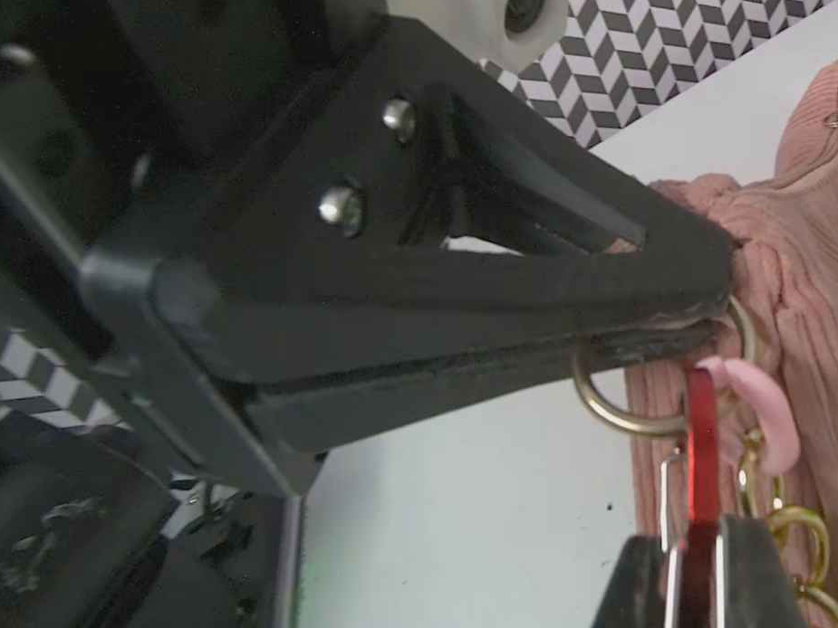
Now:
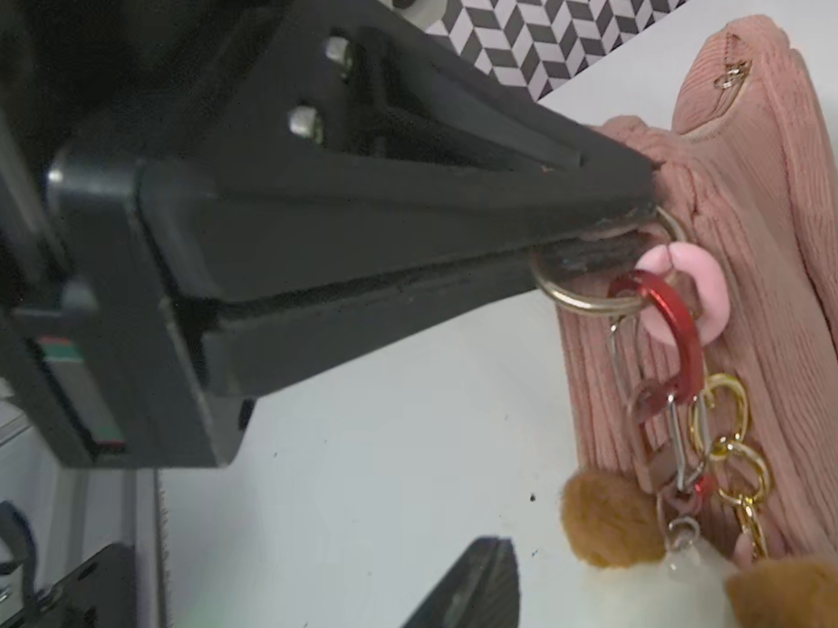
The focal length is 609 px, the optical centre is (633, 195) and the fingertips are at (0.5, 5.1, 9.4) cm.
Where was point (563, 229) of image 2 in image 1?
[612, 323]
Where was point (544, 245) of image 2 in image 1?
[592, 337]
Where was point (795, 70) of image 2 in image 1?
out of view
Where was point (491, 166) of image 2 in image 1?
[545, 244]
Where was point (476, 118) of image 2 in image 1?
[544, 180]
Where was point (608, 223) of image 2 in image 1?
[666, 317]
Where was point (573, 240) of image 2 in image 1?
[627, 331]
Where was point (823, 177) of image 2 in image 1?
out of view
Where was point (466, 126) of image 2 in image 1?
[535, 186]
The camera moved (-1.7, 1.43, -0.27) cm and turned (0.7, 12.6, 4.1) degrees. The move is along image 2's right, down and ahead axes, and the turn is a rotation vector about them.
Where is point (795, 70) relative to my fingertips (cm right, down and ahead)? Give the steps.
In image 1: out of view, so can't triangulate
Depth ~ 25.1 cm
Right of the camera ~ 6.7 cm
Down from the camera ~ -4.9 cm
From the fingertips = (right, down, depth) - fingertips = (6.7, -4.9, 25.1) - (0.5, 5.1, 9.4) = (6.2, -10.0, 15.7) cm
Would the fingertips close on that exact spot? no
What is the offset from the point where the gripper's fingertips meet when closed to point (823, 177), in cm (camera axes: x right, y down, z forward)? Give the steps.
In image 1: out of view, so can't triangulate
Depth ~ 23.0 cm
Right of the camera = (x - centre x) * depth / focal length = (823 - 633) * 23.0 / 609 = 7.2 cm
Down from the camera = (y - centre y) * depth / focal length = (177 - 195) * 23.0 / 609 = -0.7 cm
From the fingertips = (right, down, depth) - fingertips = (7.2, -0.7, 23.0) - (0.5, 5.1, 9.4) = (6.7, -5.8, 13.6) cm
Would the fingertips close on that exact spot? no
